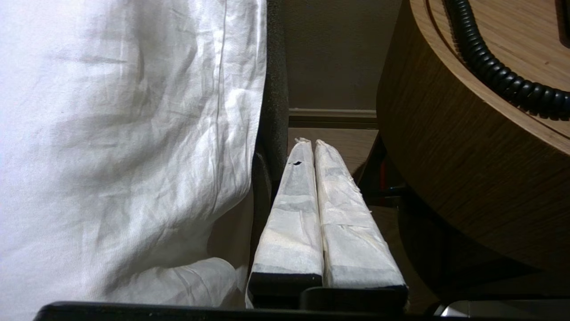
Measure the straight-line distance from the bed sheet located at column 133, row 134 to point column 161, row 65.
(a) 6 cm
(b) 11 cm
(a)
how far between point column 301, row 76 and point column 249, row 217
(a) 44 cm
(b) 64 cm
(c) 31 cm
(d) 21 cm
(a)
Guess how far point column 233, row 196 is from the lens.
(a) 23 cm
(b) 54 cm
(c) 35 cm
(a)
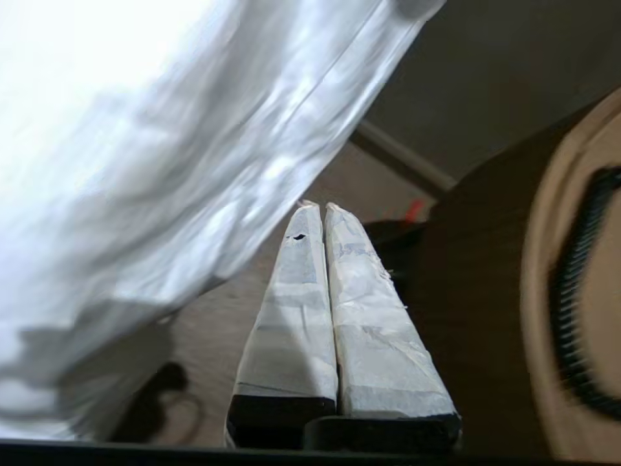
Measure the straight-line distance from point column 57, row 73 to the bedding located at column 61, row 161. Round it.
3 cm
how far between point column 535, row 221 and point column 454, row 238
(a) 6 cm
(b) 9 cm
(b)
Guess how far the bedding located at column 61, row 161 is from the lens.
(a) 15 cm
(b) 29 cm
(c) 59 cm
(a)
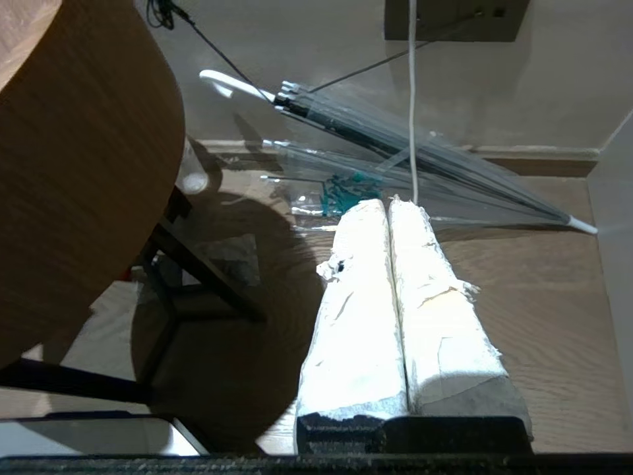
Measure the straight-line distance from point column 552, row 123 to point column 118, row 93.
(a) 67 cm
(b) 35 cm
(a)
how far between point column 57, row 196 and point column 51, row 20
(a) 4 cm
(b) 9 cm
(b)
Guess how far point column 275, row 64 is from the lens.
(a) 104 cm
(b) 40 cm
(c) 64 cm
(c)
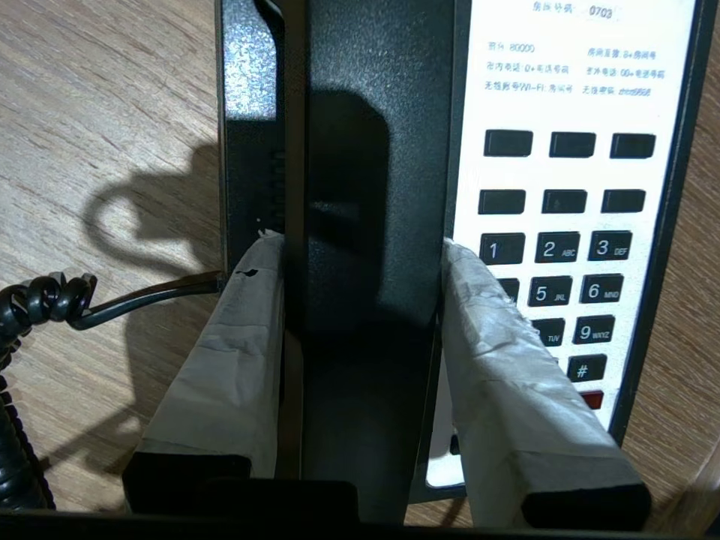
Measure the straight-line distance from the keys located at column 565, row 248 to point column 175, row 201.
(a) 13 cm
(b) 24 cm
(a)
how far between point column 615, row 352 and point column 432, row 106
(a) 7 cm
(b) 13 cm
(b)
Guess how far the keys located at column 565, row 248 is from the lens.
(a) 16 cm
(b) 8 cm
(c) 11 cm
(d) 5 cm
(a)
